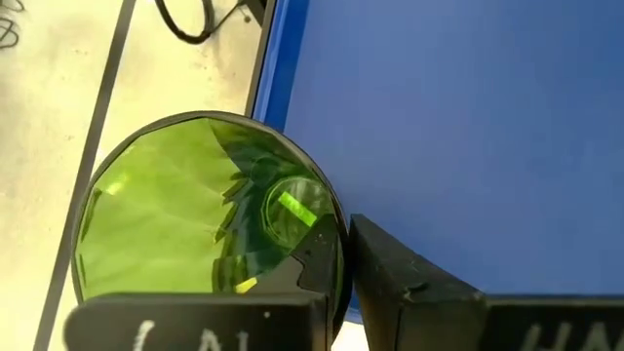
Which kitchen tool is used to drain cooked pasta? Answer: A colander
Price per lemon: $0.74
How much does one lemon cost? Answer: One lemon costs $0.74.
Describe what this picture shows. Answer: A dark gripper holds a see-through green cup beside a large flat blue object, with a pale surface and a black cable on the left.
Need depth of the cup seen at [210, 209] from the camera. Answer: 5.3 inches
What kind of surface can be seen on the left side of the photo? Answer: A pale surface with a dark stripe
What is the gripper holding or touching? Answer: The gripper is holding the rim of a see-through green cup.
